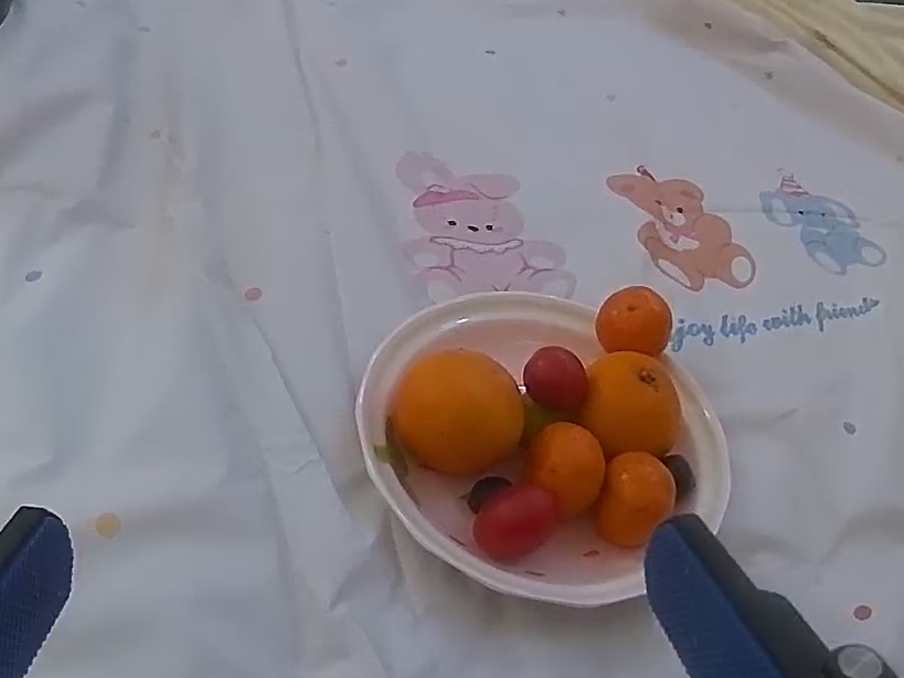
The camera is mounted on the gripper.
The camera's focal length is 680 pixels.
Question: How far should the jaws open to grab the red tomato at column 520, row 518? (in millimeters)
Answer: Approximately 39mm.

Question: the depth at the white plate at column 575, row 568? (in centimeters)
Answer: Approximately 29.0cm.

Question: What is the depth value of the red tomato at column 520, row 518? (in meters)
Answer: Approximately 0.282m.

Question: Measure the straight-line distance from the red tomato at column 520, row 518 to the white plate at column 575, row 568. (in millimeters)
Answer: Approximately 43mm.

